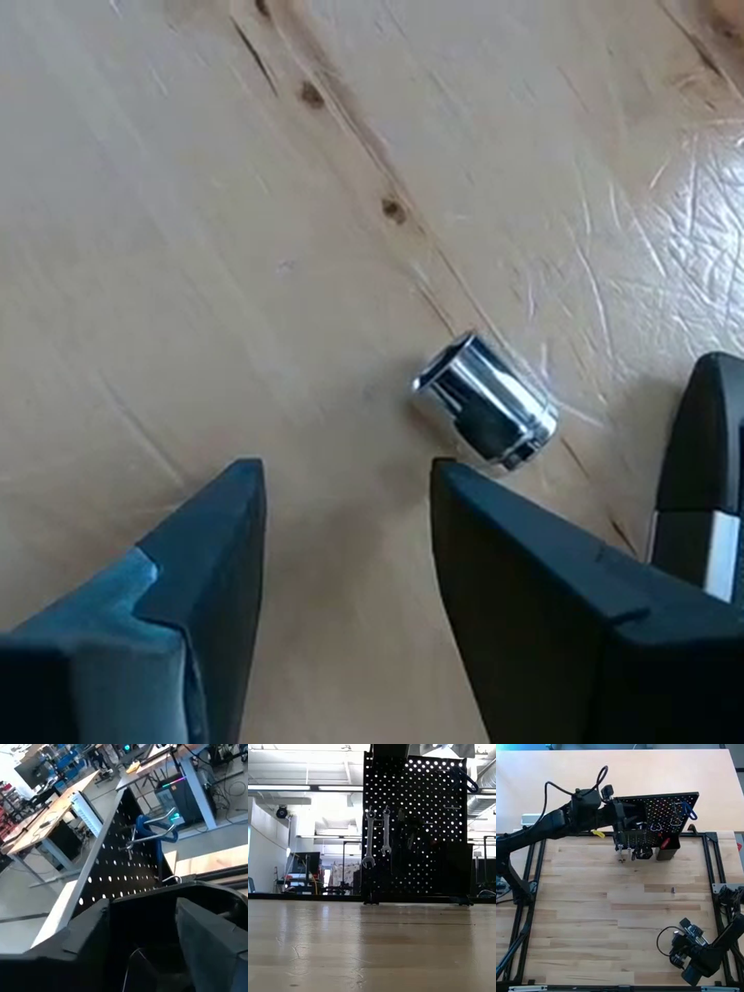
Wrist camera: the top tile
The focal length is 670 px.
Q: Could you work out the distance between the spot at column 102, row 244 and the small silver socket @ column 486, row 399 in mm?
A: Roughly 71 mm.
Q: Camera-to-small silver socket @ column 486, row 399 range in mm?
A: Roughly 117 mm.
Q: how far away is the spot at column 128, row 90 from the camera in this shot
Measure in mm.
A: Roughly 116 mm.
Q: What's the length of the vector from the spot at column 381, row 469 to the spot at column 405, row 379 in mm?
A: Roughly 17 mm.
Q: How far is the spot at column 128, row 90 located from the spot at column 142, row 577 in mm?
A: Roughly 90 mm.
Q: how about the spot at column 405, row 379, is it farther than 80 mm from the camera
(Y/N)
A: Y.
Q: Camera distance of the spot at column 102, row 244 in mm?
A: Roughly 109 mm.
